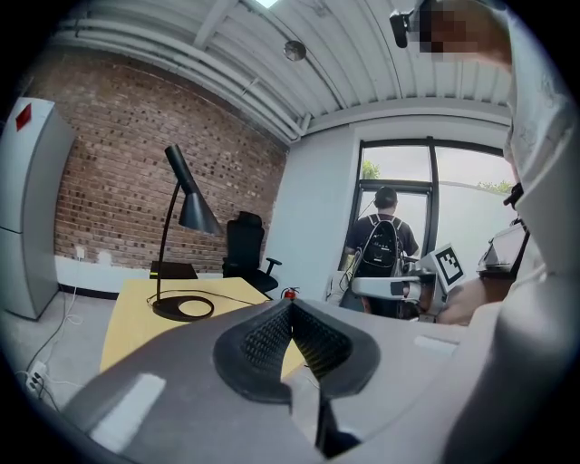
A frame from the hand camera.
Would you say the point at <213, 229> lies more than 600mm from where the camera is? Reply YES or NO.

NO

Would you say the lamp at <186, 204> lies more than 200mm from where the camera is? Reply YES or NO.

YES

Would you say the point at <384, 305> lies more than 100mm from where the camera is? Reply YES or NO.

YES

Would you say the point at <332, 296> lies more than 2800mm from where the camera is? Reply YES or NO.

NO

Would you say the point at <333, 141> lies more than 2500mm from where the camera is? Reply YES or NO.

NO

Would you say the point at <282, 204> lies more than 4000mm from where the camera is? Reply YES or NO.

NO

